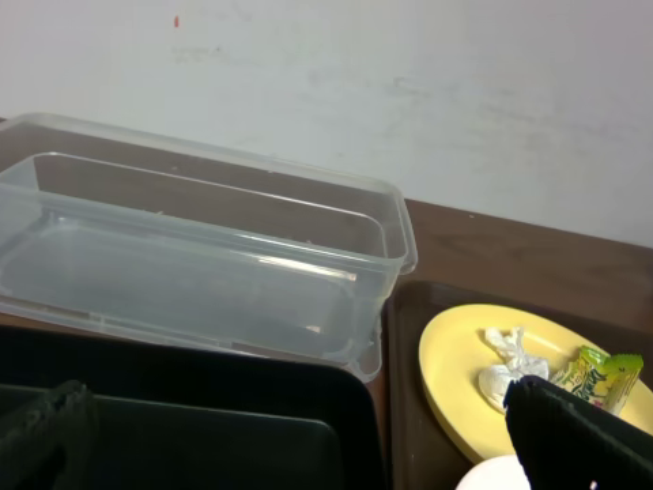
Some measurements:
### Would you say the point at (110, 127) or the point at (452, 85) is farther from the camera?
Options: the point at (110, 127) | the point at (452, 85)
the point at (452, 85)

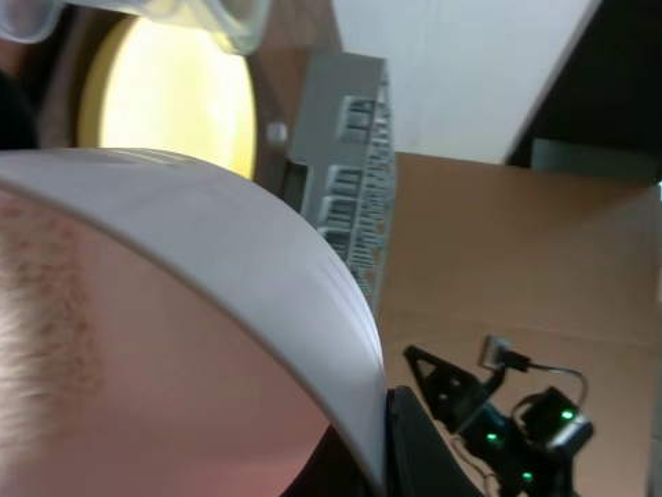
### Would you say the point at (162, 79) or the point at (494, 130) is farther from the camera?
Options: the point at (162, 79) | the point at (494, 130)
the point at (494, 130)

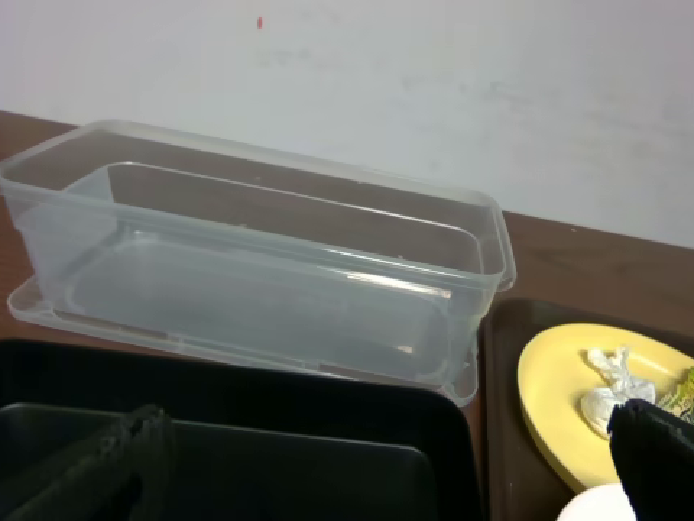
### Would you say the point at (626, 287) or the point at (273, 223) is farther from the camera?
Options: the point at (273, 223) | the point at (626, 287)
the point at (626, 287)

